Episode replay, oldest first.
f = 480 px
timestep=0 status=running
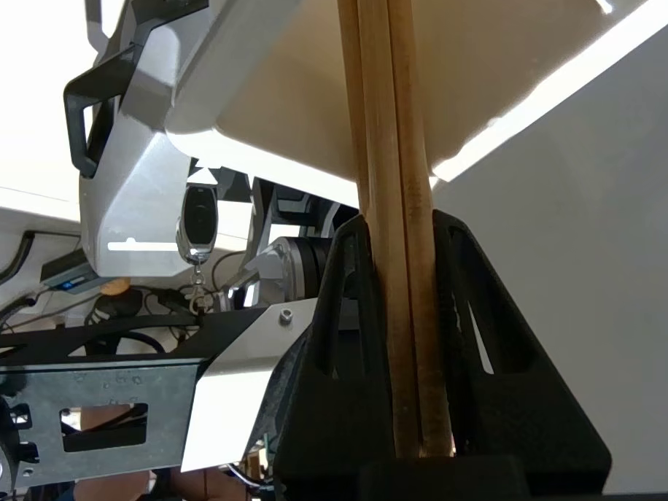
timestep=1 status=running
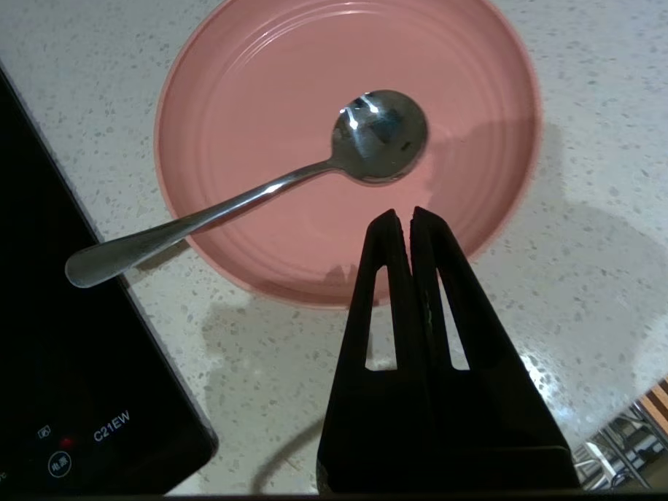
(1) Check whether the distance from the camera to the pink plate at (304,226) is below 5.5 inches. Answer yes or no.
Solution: no
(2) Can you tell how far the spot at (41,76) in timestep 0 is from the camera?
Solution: 30.1 inches
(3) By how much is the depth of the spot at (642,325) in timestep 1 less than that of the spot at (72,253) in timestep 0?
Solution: 36.9 inches
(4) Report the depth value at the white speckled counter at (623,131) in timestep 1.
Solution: 9.6 inches
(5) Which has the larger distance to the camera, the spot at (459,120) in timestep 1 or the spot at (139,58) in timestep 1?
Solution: the spot at (139,58) in timestep 1
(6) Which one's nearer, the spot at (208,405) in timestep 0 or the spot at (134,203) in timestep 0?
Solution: the spot at (208,405) in timestep 0
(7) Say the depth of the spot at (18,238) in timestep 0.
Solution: 43.3 inches
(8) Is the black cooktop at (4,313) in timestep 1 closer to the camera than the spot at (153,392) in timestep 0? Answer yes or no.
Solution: yes
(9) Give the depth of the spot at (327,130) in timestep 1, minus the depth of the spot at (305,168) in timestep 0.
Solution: 5.4 inches
